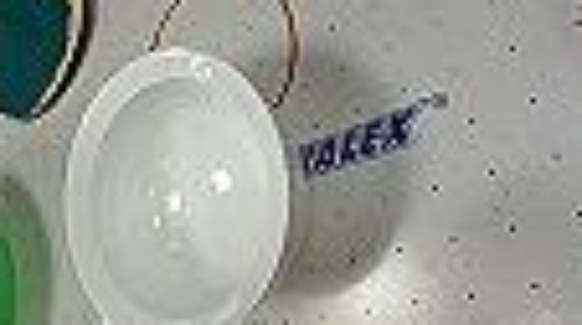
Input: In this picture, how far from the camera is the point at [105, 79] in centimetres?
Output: 36.7
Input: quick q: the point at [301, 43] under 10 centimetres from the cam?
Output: nope
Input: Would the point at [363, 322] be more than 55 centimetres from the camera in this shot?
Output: nope
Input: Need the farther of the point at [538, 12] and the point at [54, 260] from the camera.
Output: point at [54, 260]
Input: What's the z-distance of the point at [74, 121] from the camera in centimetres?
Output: 38.5
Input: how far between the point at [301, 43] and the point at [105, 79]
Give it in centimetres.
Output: 18.4
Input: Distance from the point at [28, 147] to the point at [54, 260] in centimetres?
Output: 11.2
